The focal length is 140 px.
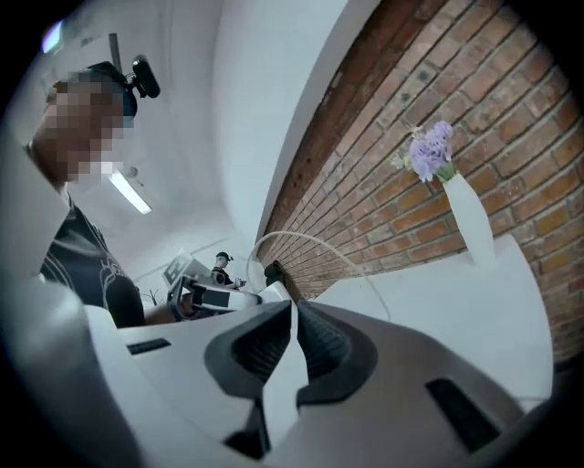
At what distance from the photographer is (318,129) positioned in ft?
1.685

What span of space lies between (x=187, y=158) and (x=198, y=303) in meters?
2.593

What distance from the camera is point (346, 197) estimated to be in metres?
0.557

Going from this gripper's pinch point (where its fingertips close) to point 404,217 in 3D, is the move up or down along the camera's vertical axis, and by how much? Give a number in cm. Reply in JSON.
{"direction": "up", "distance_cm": 11.2}

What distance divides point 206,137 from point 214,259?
7.426 ft

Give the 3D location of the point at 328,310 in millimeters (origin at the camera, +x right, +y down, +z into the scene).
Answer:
(24, 52, 87)

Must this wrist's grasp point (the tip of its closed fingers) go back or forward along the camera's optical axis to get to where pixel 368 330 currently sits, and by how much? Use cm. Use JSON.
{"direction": "back", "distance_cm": 4.7}

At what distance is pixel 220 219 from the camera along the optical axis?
2.975 meters

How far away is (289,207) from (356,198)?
21.18 inches

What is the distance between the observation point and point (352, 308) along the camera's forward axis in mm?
425

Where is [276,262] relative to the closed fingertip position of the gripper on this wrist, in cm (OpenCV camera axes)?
(-20.8, 30.4, 163.4)

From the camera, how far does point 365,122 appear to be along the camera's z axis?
13.84 inches

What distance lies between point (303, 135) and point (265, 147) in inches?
9.07

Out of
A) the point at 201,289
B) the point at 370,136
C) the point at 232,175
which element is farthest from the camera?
the point at 232,175

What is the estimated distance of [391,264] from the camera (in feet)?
1.568

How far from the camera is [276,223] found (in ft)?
4.274

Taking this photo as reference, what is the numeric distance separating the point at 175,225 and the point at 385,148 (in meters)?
3.715

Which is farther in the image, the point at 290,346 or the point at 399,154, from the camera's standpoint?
the point at 290,346

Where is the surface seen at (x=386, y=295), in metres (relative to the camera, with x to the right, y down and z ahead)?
(0.294, 0.193, 0.369)

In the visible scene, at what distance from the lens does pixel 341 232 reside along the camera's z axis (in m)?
0.656

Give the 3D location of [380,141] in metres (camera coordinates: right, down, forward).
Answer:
(0.275, -0.299, 0.347)

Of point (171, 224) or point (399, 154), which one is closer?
point (399, 154)

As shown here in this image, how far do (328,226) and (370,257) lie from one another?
266 millimetres

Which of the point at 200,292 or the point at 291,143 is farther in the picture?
the point at 291,143

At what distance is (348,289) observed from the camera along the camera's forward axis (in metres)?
0.601

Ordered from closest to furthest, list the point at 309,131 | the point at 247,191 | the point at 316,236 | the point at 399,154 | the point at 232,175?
the point at 399,154, the point at 309,131, the point at 316,236, the point at 247,191, the point at 232,175

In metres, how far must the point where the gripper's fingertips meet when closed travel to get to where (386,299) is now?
0.408
